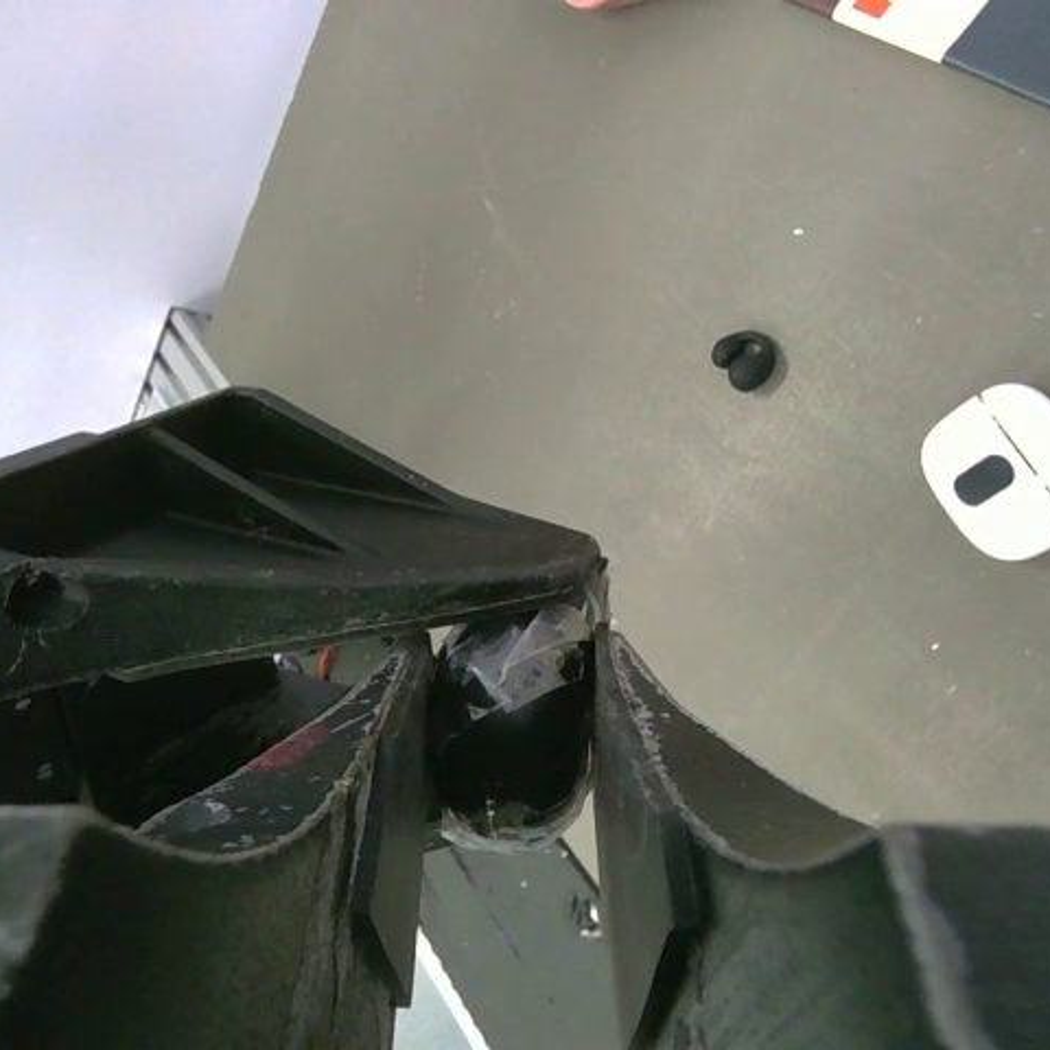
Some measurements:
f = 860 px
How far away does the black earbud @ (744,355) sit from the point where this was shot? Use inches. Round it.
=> Estimated at 14 in.
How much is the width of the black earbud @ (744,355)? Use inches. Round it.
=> Just about 1 in.
